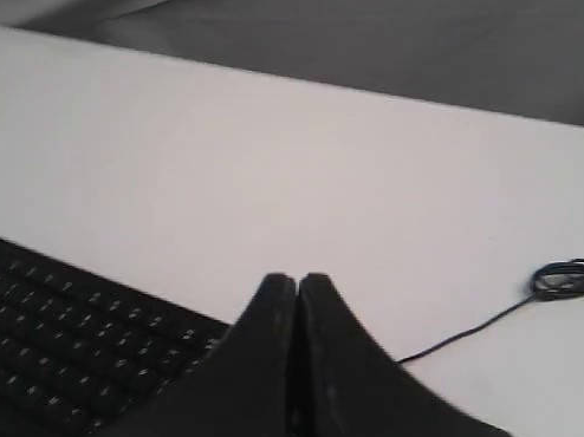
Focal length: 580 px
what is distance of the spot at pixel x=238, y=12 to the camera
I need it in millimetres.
1197 mm
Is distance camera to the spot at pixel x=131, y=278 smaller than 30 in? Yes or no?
yes
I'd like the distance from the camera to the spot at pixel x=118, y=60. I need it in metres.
0.753 m
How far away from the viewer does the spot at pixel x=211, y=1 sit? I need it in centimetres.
120.7 cm
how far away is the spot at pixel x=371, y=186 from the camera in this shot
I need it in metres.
0.540 m
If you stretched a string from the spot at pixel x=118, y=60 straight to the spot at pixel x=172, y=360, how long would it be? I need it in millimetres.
491 mm
